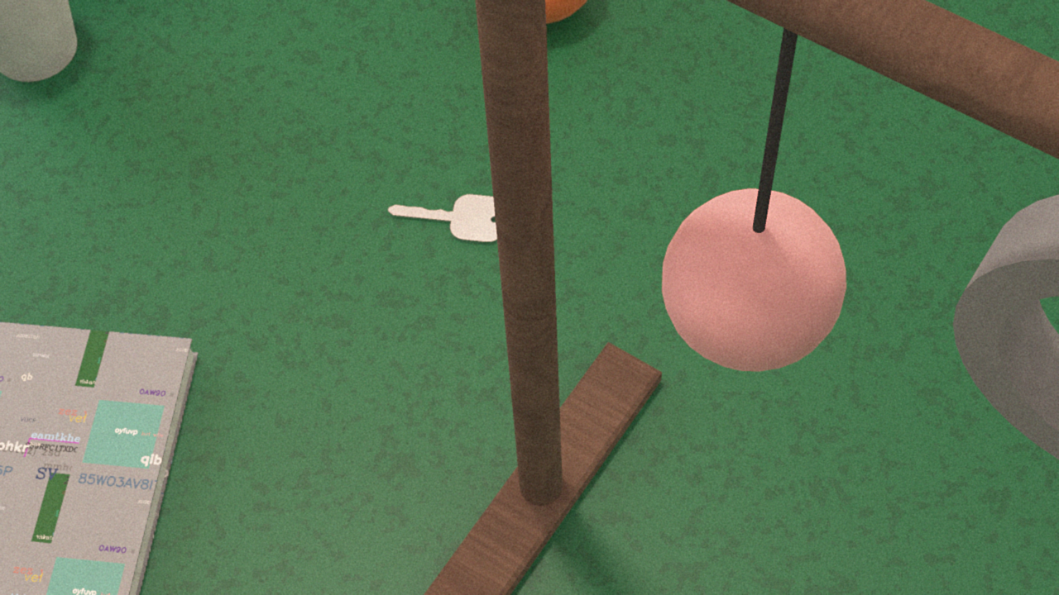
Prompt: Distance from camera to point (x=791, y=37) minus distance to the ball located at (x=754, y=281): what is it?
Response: -73 millimetres

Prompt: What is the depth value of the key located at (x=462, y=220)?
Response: 837 millimetres

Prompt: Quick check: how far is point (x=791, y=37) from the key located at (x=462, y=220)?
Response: 447 millimetres

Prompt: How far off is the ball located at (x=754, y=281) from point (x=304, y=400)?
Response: 365 millimetres

